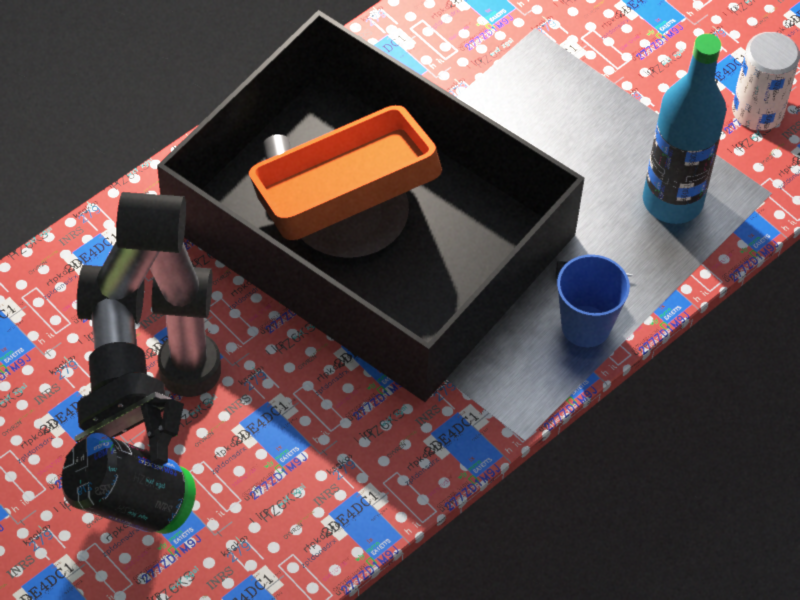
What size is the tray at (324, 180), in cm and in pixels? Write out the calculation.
Physical size ~ 20.9 cm
Endpoints: (264, 207), (427, 136)
Size in the image = sqrt((427 - 264)**2 + (207 - 136)**2) = 178 px
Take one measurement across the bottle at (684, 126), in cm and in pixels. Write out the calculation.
Physical size ~ 7.4 cm
Endpoints: (658, 120), (720, 135)
Size in the image = sqrt((720 - 658)**2 + (135 - 120)**2) = 64 px
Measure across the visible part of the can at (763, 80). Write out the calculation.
Physical size ~ 6.4 cm
Endpoints: (740, 74), (791, 88)
Size in the image = sqrt((791 - 740)**2 + (88 - 74)**2) = 53 px
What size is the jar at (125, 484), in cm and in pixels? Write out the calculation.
Physical size ~ 13.0 cm
Endpoints: (65, 462), (191, 509)
Size in the image = sqrt((191 - 65)**2 + (509 - 462)**2) = 134 px
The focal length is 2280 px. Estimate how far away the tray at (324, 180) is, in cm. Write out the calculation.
Distance from the camera = focal length * physical size / size in the image = 2280 * 20.9 / 178 = 267.7 cm
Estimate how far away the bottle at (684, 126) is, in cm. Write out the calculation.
Distance from the camera = focal length * physical size / size in the image = 2280 * 7.4 / 64 = 263.6 cm
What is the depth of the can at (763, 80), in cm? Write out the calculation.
Distance from the camera = focal length * physical size / size in the image = 2280 * 6.4 / 53 = 275.3 cm
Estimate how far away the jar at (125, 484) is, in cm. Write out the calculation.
Distance from the camera = focal length * physical size / size in the image = 2280 * 13.0 / 134 = 221.2 cm
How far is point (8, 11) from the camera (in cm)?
378.0
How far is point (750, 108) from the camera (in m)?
2.823
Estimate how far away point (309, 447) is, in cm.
259.9
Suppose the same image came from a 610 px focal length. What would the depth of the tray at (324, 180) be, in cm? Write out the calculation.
Distance from the camera = focal length * physical size / size in the image = 610 * 20.9 / 178 = 71.6 cm
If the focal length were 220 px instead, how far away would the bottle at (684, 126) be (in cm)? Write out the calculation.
Distance from the camera = focal length * physical size / size in the image = 220 * 7.4 / 64 = 25.4 cm
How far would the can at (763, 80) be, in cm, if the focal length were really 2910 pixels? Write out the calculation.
Distance from the camera = focal length * physical size / size in the image = 2910 * 6.4 / 53 = 351.4 cm
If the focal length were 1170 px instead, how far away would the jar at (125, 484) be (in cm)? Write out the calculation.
Distance from the camera = focal length * physical size / size in the image = 1170 * 13.0 / 134 = 113.5 cm
